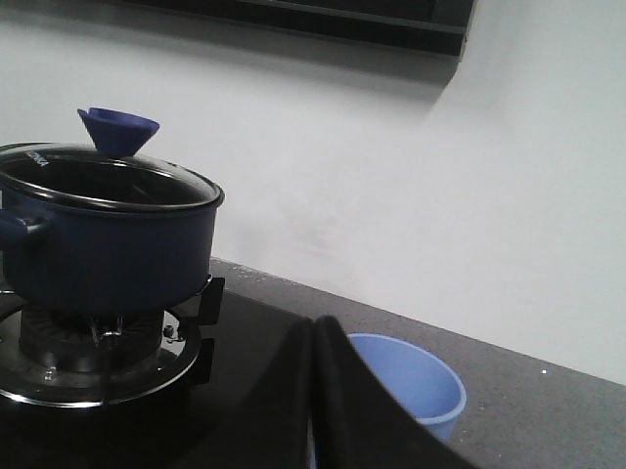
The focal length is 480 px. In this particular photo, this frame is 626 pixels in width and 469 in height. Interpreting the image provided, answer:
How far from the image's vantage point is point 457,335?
569 millimetres

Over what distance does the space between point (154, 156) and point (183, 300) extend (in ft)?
1.195

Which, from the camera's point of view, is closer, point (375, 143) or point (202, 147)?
point (375, 143)

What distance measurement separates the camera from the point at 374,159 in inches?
22.69

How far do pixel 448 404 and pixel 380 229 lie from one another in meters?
0.317

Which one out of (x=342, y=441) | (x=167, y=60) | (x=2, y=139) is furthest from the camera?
(x=2, y=139)

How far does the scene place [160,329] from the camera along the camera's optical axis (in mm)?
402

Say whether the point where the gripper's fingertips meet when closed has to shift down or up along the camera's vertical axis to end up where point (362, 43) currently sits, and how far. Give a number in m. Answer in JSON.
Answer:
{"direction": "up", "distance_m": 0.222}

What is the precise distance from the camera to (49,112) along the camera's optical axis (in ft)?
2.300

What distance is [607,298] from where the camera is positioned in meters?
0.535

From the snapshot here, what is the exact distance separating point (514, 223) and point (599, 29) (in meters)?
0.212

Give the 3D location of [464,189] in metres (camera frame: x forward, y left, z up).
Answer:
(0.553, -0.170, 0.041)

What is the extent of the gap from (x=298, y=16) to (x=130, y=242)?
1.062ft

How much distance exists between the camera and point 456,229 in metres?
0.564

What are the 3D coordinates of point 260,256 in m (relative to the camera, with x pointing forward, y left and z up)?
(0.648, 0.076, -0.044)

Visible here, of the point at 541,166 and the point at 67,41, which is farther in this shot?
the point at 67,41

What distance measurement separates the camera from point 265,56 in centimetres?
59.3

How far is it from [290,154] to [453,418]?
16.20 inches

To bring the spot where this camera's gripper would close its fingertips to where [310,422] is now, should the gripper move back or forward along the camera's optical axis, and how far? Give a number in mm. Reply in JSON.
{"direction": "back", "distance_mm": 30}

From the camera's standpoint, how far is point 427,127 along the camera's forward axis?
0.553m

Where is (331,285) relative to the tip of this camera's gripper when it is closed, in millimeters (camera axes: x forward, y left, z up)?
(507, -18, -49)

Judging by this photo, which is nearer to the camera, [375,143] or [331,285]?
[375,143]

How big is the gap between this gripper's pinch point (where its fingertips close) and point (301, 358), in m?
0.027

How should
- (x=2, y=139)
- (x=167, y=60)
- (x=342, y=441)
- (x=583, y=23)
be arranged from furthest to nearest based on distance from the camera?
(x=2, y=139), (x=167, y=60), (x=583, y=23), (x=342, y=441)

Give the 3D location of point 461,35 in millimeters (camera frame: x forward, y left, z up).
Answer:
(452, -135, 177)

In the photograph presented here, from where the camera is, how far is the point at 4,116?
725 mm

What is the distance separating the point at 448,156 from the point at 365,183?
0.102m
